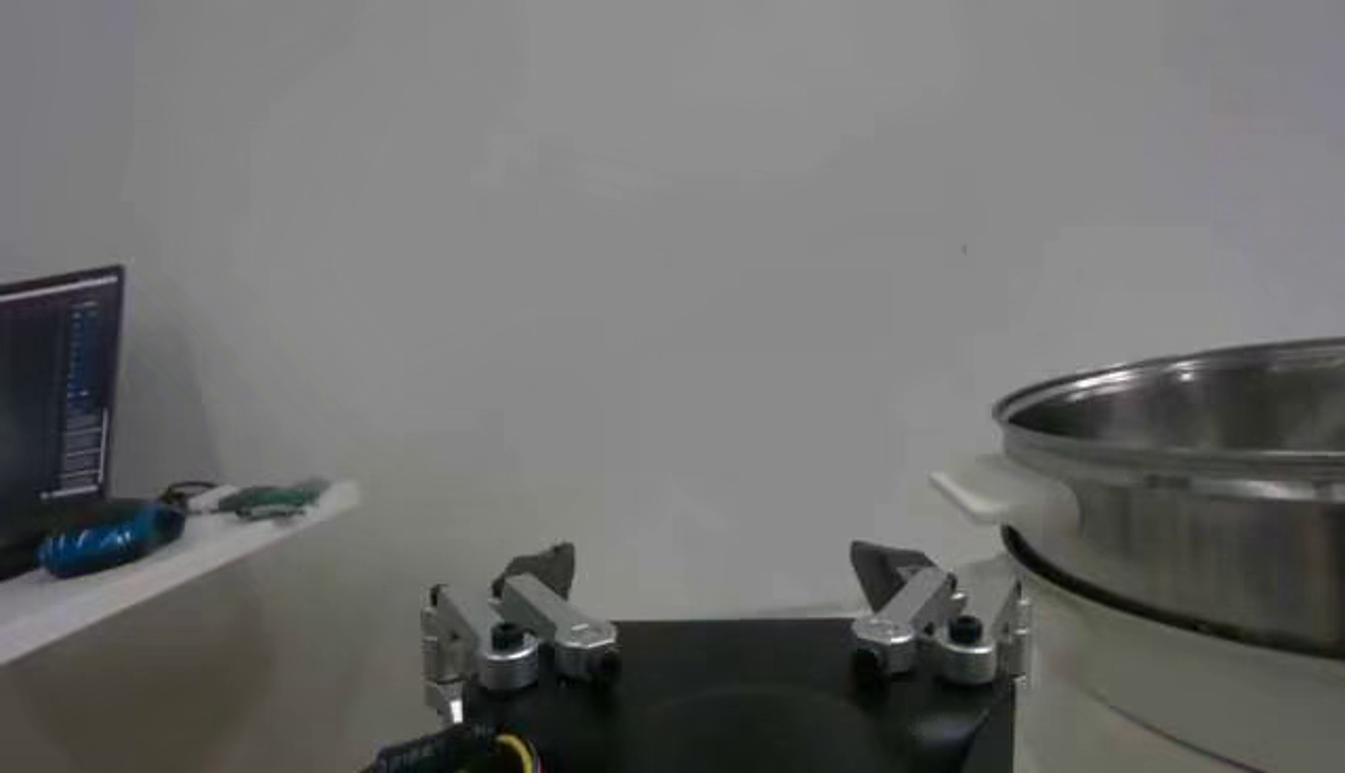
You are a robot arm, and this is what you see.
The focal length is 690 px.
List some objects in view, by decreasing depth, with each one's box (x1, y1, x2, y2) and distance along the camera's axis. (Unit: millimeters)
white electric cooker: [933, 340, 1345, 773], 262 mm
stainless steel pot: [933, 338, 1345, 657], 252 mm

